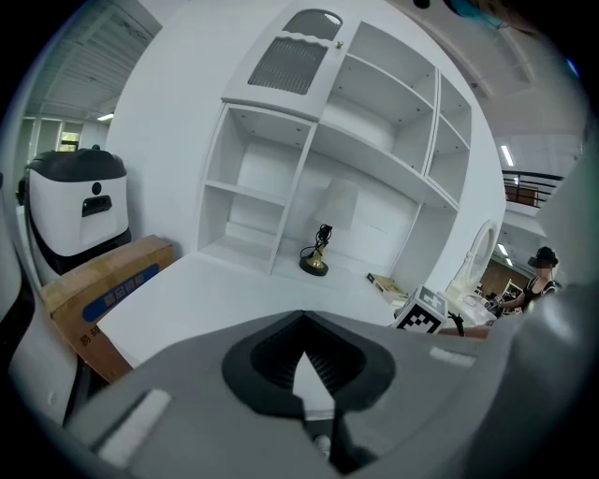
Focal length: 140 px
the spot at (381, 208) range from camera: 65.8 cm
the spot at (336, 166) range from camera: 58.8 cm
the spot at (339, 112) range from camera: 49.7 cm
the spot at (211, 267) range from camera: 40.5 cm
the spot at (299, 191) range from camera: 61.6 cm
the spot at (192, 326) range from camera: 21.2 cm
